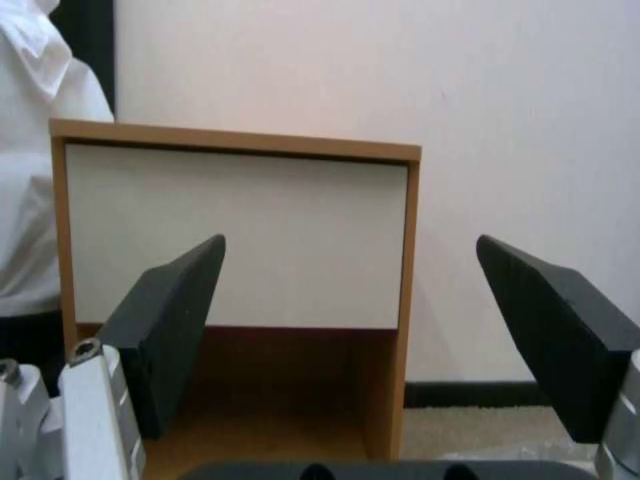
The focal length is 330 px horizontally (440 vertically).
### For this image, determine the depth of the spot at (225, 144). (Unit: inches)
13.0 in

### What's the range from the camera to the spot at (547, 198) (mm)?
746 mm

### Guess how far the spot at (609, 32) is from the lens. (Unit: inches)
27.8 in

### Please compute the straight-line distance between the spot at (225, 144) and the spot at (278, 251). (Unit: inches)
4.0 in

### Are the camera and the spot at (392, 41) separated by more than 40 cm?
yes

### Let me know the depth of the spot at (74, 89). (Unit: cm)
51.3 cm

